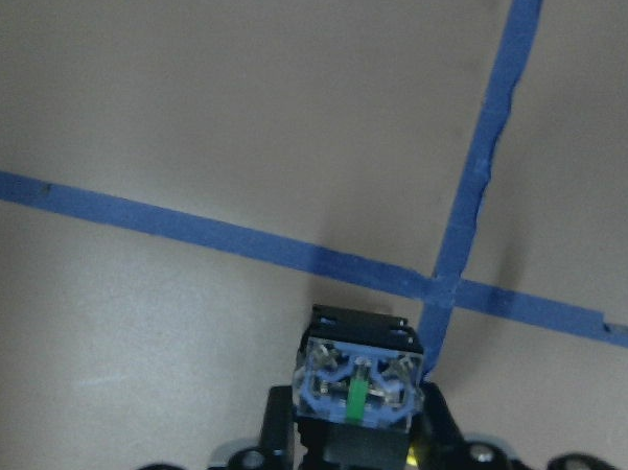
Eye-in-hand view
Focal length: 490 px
<question>So how far away from us is the surface at (286,190) in this picture? [centimeters]</question>
<answer>Looks like 16.2 centimetres.</answer>
<question>How far away does the surface at (113,24) sit from the point where this was shot? [centimeters]</question>
<answer>Around 15.8 centimetres.</answer>
<question>how far away is the surface at (147,165) from the camera in this shot
[centimeters]</question>
<answer>It's 16.4 centimetres away.</answer>
<question>How far is it from the surface at (147,165) over to the surface at (567,177)? [centimeters]</question>
<answer>Around 13.9 centimetres.</answer>
<question>Distance, the surface at (286,190) to the surface at (227,118)? [centimeters]</question>
<answer>Just about 3.1 centimetres.</answer>
<question>The surface at (227,118) is how far from the camera? [centimeters]</question>
<answer>Roughly 16.0 centimetres.</answer>
<question>How far is the surface at (16,337) located from the surface at (547,42)? [centimeters]</question>
<answer>That's roughly 20.6 centimetres.</answer>
<question>Find the distance between the surface at (547,42) and the camera. [centimeters]</question>
<answer>Maybe 15.3 centimetres.</answer>
